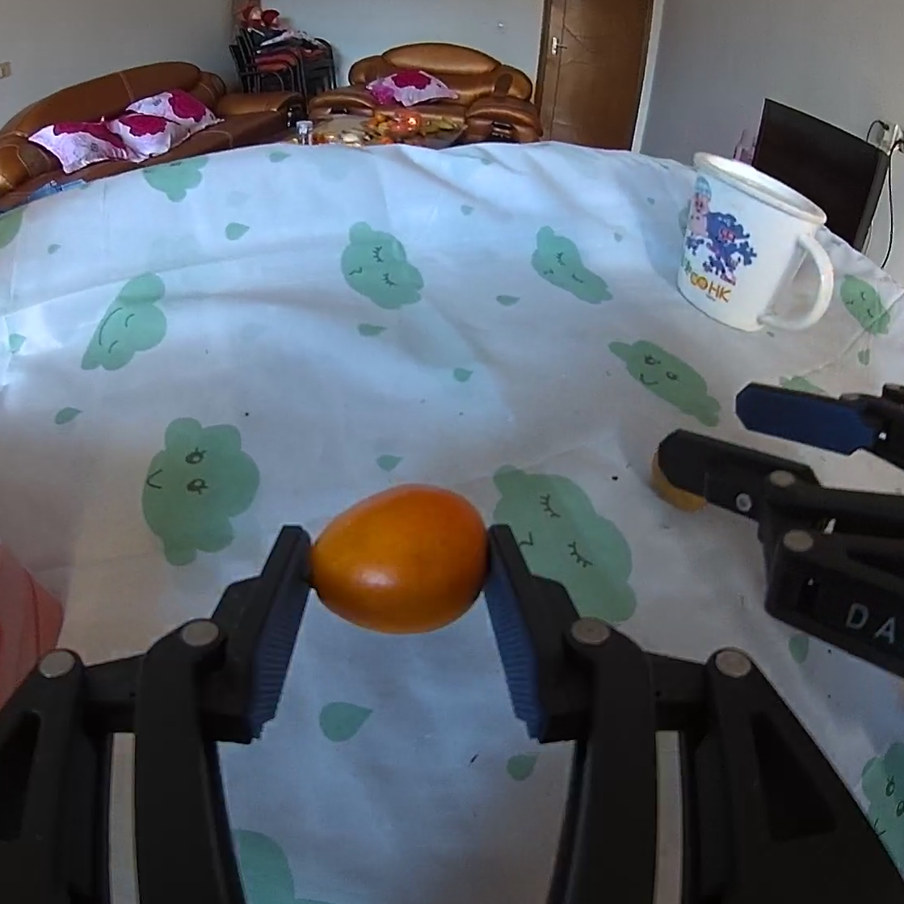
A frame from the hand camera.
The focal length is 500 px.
Question: Does the orange fruit located at (397, 562) fit in 90mm of space side to side? Answer yes or no.
Answer: yes

Question: Tell me the distance from the camera to the pink tin box. Measure in millimetres. Answer in a sentence.
Answer: The depth of the pink tin box is 95mm.

